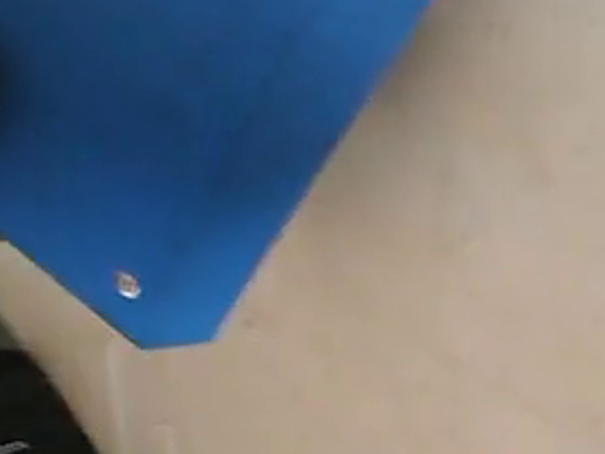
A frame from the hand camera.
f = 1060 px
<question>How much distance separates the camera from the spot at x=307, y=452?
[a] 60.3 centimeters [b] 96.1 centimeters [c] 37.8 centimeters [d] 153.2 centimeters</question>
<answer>c</answer>
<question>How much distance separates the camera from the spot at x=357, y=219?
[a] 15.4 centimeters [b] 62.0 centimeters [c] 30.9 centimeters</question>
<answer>c</answer>
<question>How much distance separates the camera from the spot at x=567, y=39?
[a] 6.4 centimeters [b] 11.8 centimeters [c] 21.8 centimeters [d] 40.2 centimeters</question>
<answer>c</answer>
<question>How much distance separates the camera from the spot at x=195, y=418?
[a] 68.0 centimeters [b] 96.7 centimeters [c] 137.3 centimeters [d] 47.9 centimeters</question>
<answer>d</answer>
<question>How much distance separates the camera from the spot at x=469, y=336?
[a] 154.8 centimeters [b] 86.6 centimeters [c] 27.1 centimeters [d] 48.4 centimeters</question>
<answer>c</answer>
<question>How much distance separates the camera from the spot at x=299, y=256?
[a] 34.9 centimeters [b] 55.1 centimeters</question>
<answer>a</answer>
